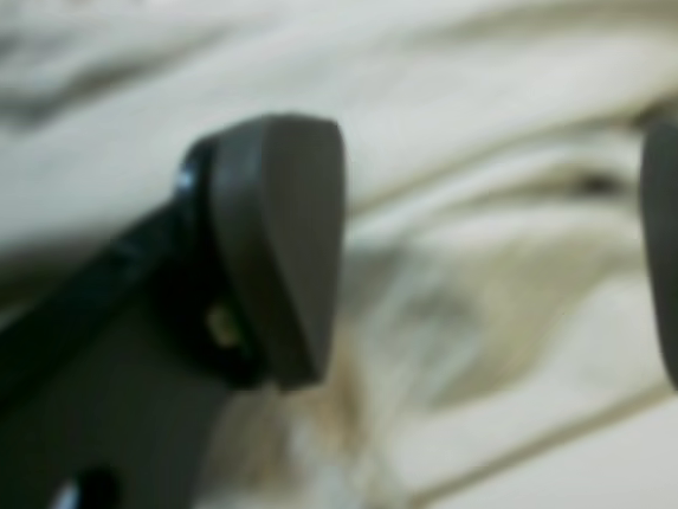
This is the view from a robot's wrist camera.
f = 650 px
Of the spot at pixel (374, 356) and the spot at pixel (291, 53), the camera is closer to the spot at pixel (374, 356).
The spot at pixel (11, 172) has a depth from the camera of 13 inches.
For the spot at pixel (24, 433) versus the spot at pixel (47, 29), the deeper object is the spot at pixel (47, 29).
The range from the camera to the spot at pixel (333, 475) is 10 inches.
distance from the spot at pixel (333, 475) to the spot at pixel (24, 433) is roughly 8 inches
The distance between the camera and the spot at pixel (7, 113) comes out to 14 inches.
distance from the spot at pixel (11, 172) to the spot at pixel (47, 29) is roughly 3 inches
